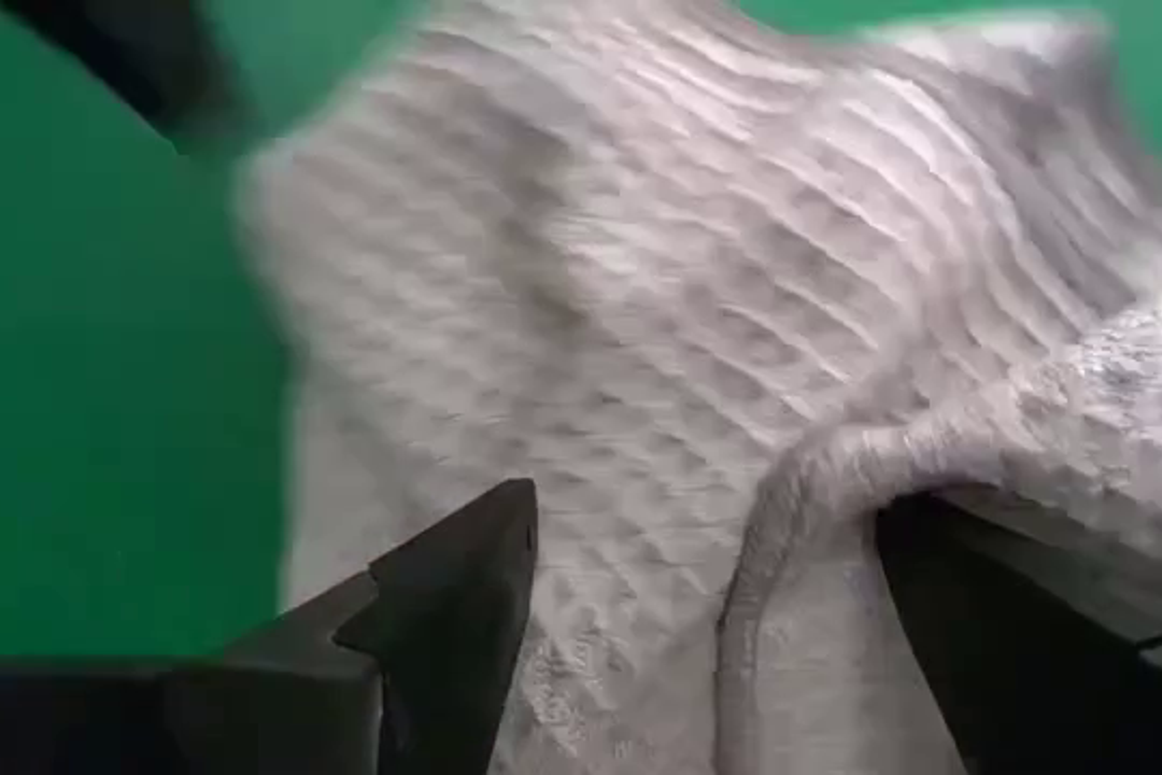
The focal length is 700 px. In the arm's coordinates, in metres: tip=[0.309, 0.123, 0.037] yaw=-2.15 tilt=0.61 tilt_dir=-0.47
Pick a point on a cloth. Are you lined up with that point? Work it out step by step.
Cloth: at (638, 280)
Going straight down, the gripper lands at: (711, 513)
Gap right in the image ≈ -0.012 m
Gap up in the image ≈ 0.040 m
Image right, in the arm's axes = (cos(yaw), sin(yaw)) = (cos(-2.15), sin(-2.15)) = (-0.547, -0.837)
Image up, in the arm's axes = (-sin(yaw), cos(yaw)) = (0.837, -0.547)
Move = gap right × image right + gap up × image up = -0.012 × (-0.547, -0.837) + 0.040 × (0.837, -0.547) = (0.040, -0.012) m
Target = tip + move = (0.309, 0.123) + (0.040, -0.012) = (0.349, 0.111) m
Distance to move = √(0.040² + (-0.012)²) = 0.042 m
Lined up (within 0.02 m)? 0.042 ≥ 0.02, so no
